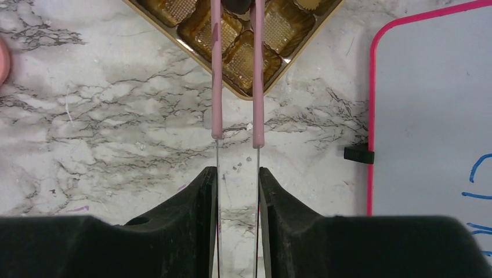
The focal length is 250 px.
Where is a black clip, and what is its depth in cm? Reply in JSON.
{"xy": [357, 153], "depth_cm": 26.4}
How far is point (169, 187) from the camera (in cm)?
28.9
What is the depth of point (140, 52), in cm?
25.7
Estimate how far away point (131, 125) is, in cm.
27.2
